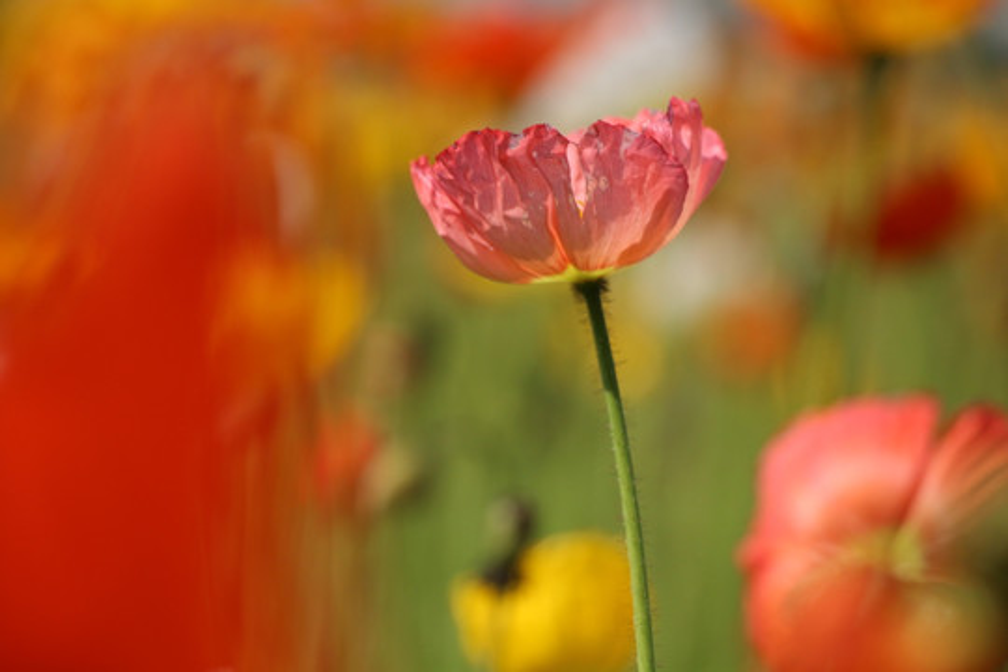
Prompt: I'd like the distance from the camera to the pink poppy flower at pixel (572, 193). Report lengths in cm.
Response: 55.1 centimetres

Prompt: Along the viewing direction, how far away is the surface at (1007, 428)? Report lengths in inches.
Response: 20.8 inches

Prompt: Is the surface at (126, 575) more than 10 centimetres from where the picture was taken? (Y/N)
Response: Y

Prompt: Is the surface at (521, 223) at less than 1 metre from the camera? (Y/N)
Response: Y

